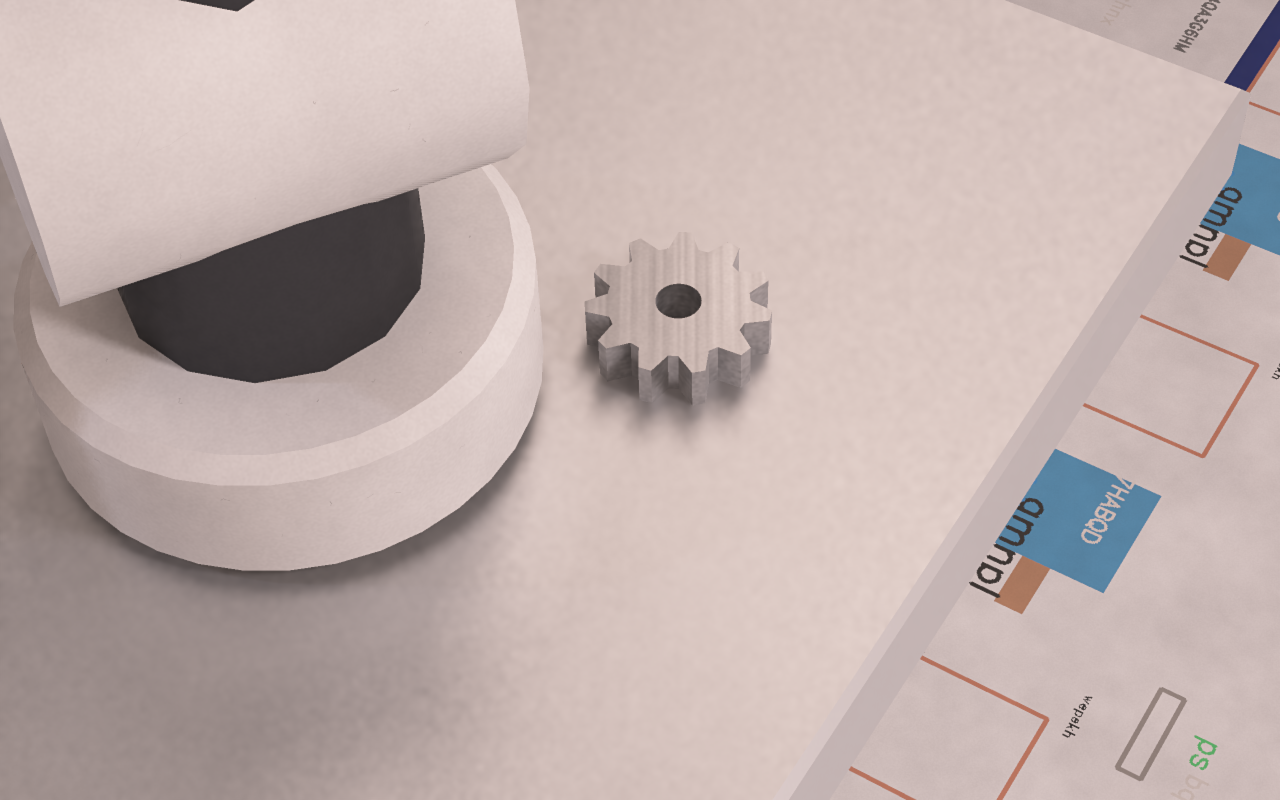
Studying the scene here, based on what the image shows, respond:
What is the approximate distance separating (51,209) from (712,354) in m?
0.150

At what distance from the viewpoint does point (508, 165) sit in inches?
20.63

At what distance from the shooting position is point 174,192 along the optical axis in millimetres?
382

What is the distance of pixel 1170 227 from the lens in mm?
517

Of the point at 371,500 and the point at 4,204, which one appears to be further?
the point at 4,204

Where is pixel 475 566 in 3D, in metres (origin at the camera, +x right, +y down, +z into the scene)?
(-0.032, 0.032, 0.456)

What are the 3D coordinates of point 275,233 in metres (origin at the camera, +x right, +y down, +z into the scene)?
(-0.063, -0.029, 0.412)

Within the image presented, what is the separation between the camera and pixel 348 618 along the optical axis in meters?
0.449

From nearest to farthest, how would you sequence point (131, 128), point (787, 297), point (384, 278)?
point (131, 128), point (384, 278), point (787, 297)

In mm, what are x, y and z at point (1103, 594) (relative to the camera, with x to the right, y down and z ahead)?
(240, 101, 1224)

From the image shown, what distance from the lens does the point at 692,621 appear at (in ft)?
1.467

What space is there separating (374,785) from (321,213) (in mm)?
104

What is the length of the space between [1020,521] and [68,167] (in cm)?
93.5

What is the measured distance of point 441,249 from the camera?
0.461 m

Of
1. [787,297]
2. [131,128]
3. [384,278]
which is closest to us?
[131,128]

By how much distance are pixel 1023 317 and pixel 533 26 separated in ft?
0.458

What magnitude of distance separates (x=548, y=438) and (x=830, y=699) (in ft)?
0.269

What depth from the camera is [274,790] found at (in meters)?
0.426

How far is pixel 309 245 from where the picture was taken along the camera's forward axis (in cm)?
41.7

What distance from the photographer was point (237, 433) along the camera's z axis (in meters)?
0.434

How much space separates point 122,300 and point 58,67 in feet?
0.307
